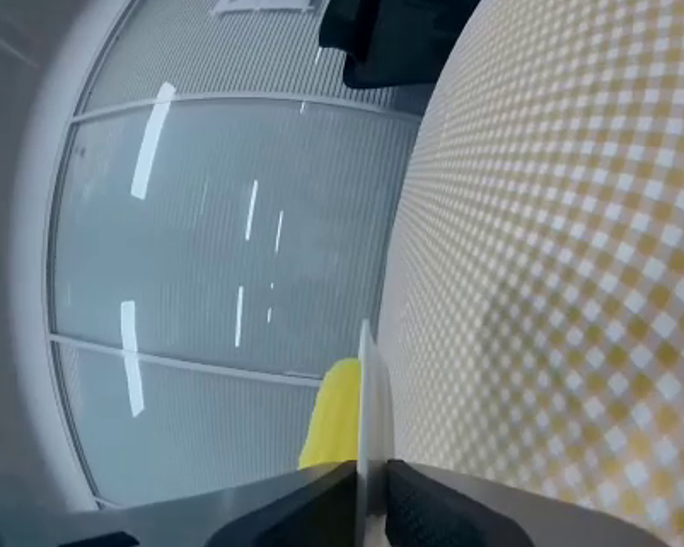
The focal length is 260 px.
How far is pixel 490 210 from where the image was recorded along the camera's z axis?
256mm

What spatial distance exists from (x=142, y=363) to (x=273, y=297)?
669 millimetres

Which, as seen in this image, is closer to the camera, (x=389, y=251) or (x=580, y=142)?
(x=580, y=142)

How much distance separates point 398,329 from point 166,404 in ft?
3.508

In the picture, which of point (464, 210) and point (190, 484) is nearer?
point (464, 210)

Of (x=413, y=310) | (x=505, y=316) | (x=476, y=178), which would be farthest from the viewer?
(x=413, y=310)

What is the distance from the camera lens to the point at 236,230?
939 millimetres

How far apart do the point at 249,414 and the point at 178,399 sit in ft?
1.080

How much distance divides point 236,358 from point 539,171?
104.0 cm

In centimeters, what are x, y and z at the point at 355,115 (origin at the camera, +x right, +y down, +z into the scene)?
(4.0, -60.0, 93.9)

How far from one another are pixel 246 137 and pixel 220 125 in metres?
0.124

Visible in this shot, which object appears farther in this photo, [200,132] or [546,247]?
[200,132]

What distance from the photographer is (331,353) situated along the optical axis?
944 millimetres

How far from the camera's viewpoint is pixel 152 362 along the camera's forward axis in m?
0.930

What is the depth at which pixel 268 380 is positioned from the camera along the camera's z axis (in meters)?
0.939

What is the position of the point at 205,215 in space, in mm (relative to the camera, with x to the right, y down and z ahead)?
(-505, -229, 937)

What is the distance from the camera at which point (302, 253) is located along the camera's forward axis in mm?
941

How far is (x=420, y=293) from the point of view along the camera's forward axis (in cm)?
44.8

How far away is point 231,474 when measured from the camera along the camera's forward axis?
93.2 cm

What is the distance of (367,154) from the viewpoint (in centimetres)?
94.0

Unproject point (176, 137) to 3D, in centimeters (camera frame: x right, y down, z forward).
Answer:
(-65.2, -56.3, 93.4)

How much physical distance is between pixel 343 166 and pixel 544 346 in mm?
920

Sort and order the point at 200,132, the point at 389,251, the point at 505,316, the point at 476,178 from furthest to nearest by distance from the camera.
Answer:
the point at 200,132
the point at 389,251
the point at 476,178
the point at 505,316
